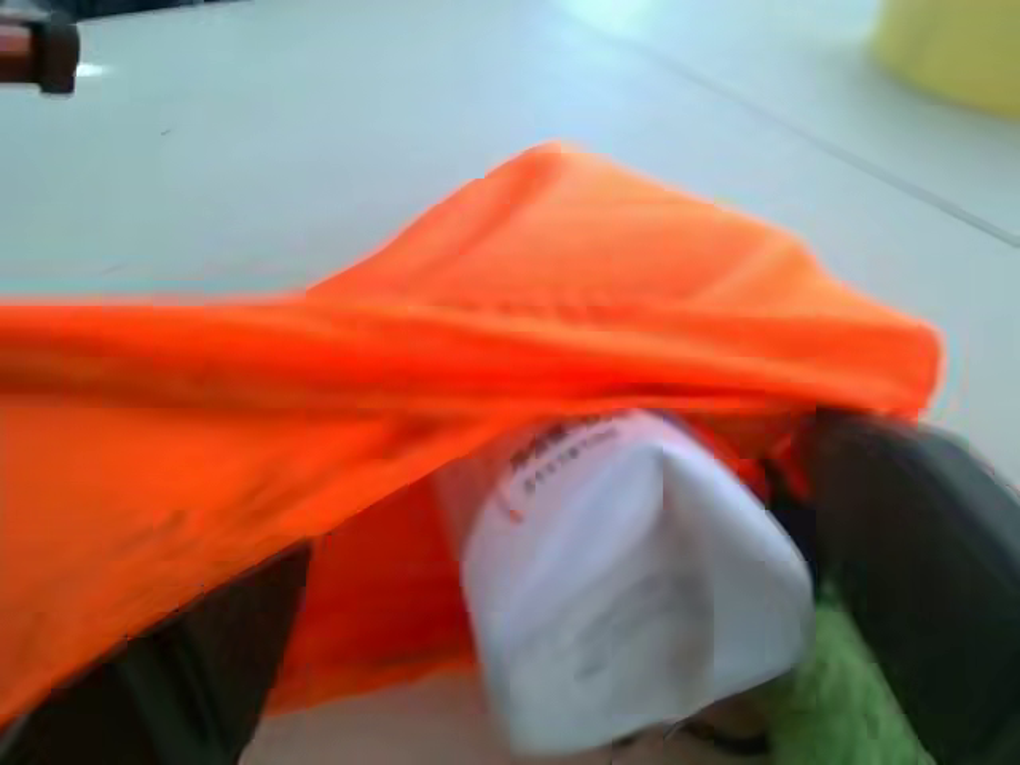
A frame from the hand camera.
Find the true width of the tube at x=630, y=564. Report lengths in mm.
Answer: 38 mm
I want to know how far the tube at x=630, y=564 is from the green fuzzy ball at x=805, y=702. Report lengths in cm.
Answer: 3.6 cm
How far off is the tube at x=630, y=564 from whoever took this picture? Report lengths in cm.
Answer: 7.3 cm
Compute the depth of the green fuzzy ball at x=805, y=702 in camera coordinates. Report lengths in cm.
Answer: 8.4 cm
